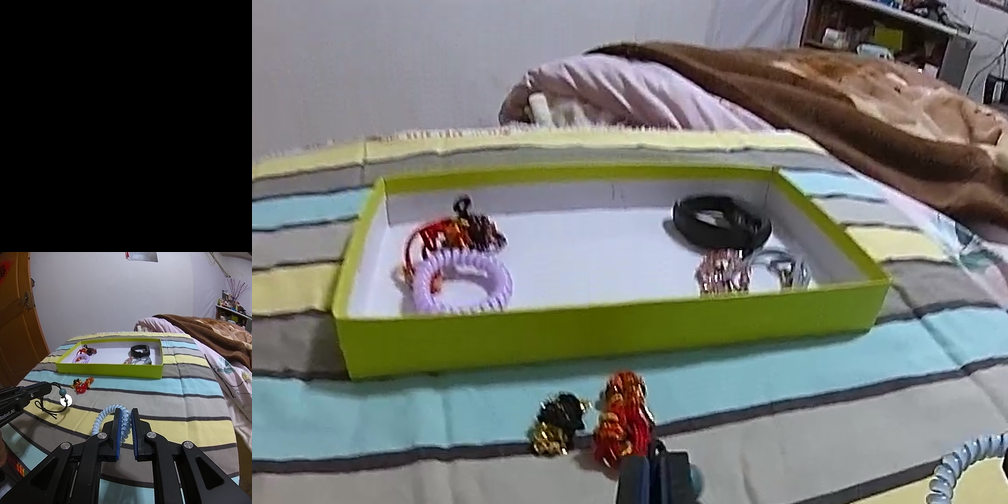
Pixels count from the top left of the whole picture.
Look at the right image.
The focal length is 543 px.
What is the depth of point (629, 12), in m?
1.509
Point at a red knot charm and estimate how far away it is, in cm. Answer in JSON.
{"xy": [448, 234], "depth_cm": 27.7}
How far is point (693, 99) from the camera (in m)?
0.658
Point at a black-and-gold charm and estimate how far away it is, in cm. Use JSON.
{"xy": [558, 424], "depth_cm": 20.8}
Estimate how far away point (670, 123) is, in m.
0.661
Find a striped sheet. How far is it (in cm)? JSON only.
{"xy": [307, 428], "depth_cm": 19.2}
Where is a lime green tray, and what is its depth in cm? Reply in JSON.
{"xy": [607, 331], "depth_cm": 24.0}
